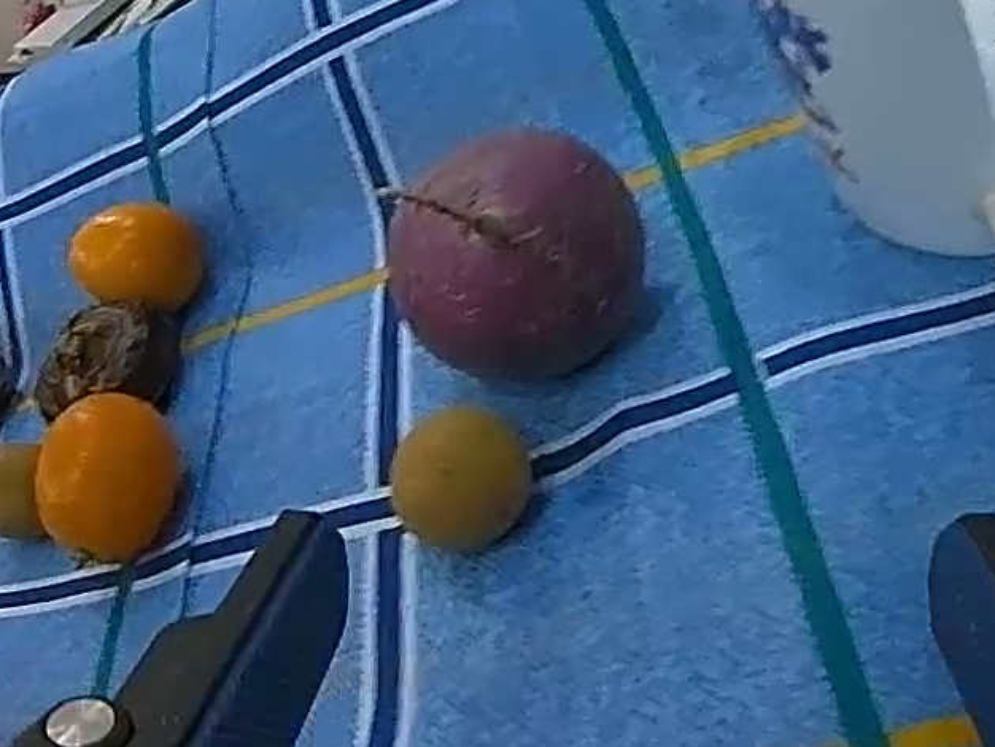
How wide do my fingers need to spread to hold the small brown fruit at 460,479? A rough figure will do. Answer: Approximately 3 centimeters
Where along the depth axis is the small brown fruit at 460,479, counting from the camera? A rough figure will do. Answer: Approximately 17 centimeters
